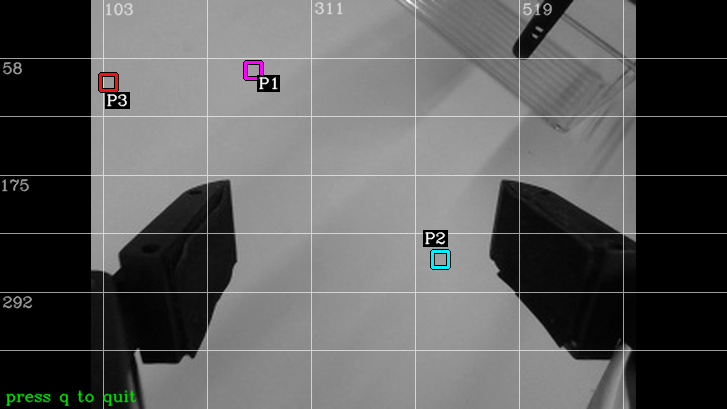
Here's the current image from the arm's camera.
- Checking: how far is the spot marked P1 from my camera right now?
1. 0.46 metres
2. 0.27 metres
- 2.
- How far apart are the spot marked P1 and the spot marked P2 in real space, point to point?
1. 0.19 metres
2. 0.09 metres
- 1.
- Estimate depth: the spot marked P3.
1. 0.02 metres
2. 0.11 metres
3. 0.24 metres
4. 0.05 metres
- 3.
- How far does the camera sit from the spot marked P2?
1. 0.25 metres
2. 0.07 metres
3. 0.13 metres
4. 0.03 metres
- 1.
